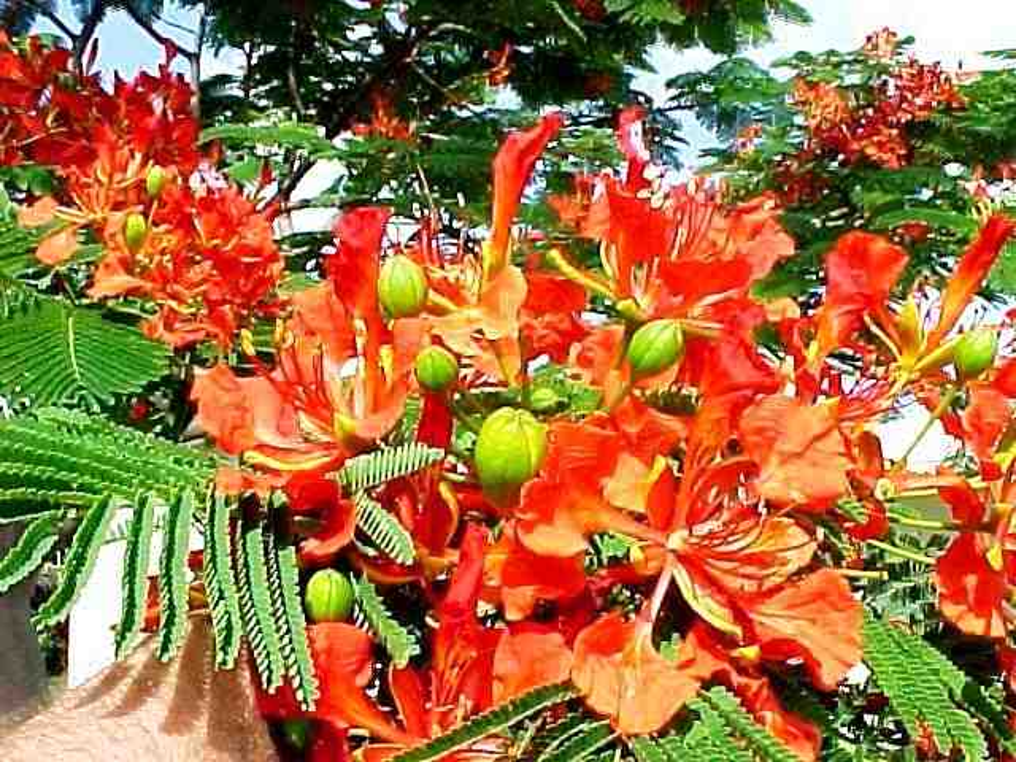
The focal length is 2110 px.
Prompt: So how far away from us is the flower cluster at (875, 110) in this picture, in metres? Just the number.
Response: 3.477

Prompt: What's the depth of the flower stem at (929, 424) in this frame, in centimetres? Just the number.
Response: 71.5

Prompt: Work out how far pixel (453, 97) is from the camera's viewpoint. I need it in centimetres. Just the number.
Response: 276.9

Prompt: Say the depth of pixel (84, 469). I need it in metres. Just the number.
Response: 0.622

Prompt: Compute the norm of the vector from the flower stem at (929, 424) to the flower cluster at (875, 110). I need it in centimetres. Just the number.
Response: 283.8

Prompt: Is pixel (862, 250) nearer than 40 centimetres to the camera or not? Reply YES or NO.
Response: NO

